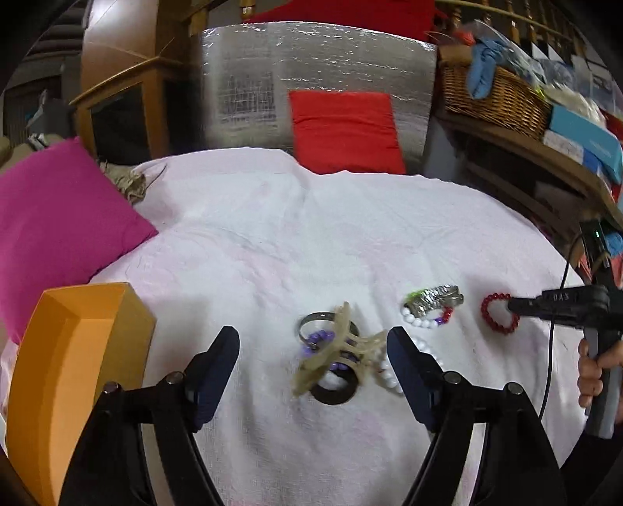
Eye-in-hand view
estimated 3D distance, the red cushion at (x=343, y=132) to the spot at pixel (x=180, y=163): 543 mm
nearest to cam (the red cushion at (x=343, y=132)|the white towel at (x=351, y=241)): the white towel
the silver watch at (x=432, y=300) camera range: 255 mm
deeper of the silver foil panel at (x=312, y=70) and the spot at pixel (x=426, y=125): the spot at pixel (x=426, y=125)
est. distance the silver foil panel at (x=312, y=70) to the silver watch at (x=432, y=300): 941 mm
